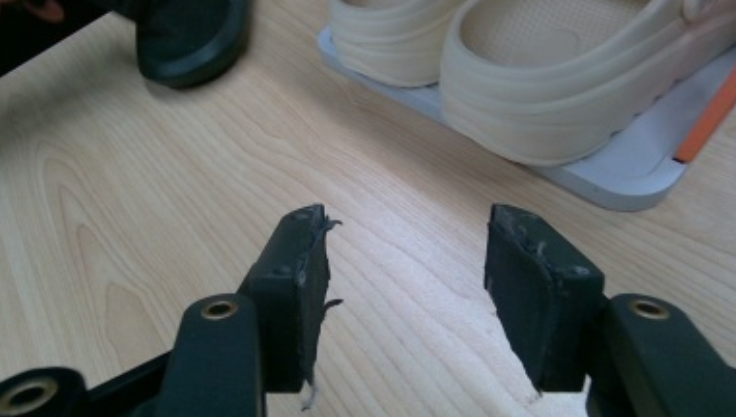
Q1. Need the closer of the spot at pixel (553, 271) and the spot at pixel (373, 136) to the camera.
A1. spot at pixel (553, 271)

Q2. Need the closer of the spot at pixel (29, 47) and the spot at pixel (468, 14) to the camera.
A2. spot at pixel (468, 14)

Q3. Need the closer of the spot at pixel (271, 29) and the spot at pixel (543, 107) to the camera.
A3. spot at pixel (543, 107)

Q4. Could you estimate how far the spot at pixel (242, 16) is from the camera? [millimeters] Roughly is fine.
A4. 331

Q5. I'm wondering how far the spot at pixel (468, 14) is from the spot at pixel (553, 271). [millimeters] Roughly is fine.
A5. 162

